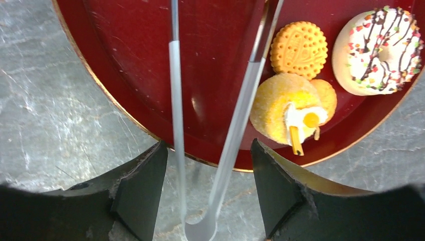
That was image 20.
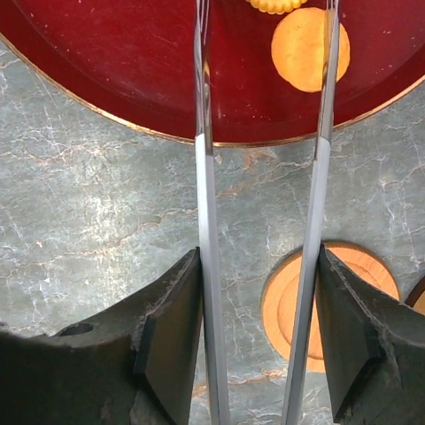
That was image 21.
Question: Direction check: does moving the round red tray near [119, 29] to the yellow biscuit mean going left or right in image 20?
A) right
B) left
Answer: A

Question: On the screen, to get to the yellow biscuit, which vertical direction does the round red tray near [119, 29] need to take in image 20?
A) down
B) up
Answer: A

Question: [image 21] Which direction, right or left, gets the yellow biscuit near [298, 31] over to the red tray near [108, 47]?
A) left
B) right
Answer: A

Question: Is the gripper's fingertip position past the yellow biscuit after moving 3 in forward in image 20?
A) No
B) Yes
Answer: B

